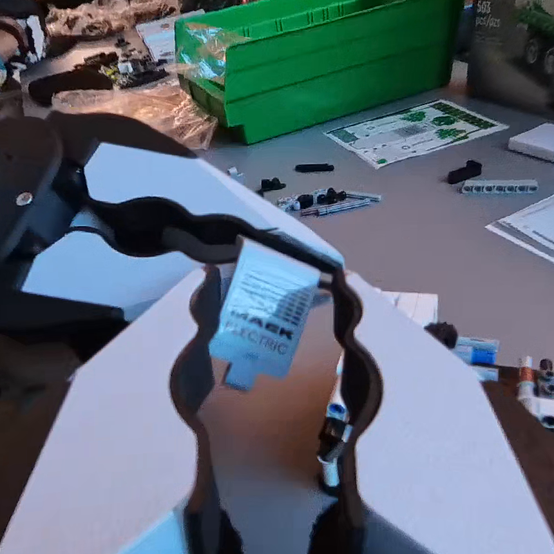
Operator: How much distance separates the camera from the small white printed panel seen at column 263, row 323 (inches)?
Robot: 6 inches
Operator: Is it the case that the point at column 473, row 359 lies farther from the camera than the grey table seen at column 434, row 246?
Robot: no
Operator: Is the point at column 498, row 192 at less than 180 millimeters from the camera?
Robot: no
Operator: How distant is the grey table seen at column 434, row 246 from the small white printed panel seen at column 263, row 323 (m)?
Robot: 0.26 meters
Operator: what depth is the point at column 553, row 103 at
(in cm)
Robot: 51 centimeters
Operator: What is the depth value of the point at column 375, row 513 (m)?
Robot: 0.07 meters
